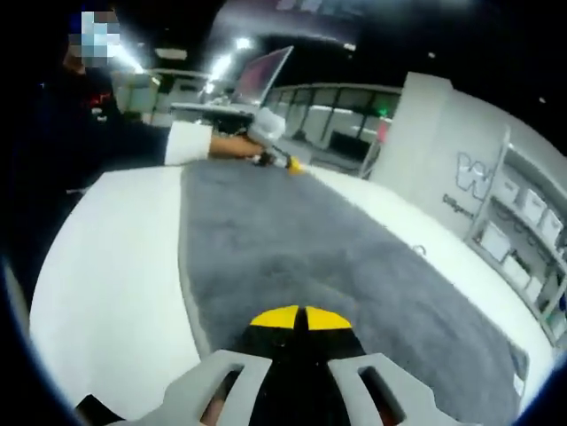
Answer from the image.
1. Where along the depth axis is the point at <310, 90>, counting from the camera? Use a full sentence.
The estimated depth of the point at <310, 90> from the camera is 4.395 metres.
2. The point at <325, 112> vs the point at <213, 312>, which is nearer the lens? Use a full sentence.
Measured from the camera, the closer of the point at <325, 112> and the point at <213, 312> is the point at <213, 312>.
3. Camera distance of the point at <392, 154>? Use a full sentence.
Measured from the camera, the point at <392, 154> is 2.324 metres away.
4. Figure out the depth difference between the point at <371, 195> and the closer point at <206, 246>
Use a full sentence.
Along the optical axis, the point at <371, 195> is offset behind the point at <206, 246> by 0.479 metres.
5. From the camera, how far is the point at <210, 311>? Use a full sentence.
In camera coordinates, the point at <210, 311> has a depth of 0.097 metres.
